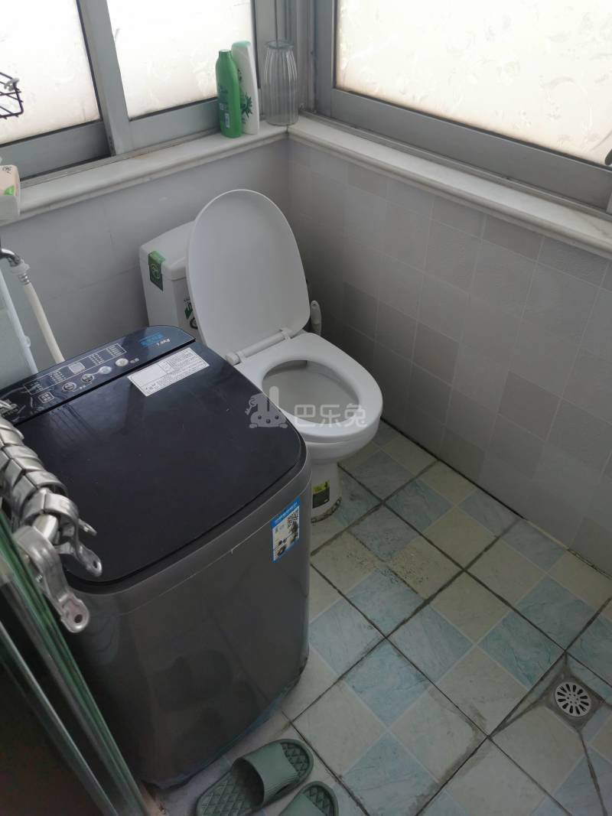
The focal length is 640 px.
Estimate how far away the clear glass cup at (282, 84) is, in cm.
177.6
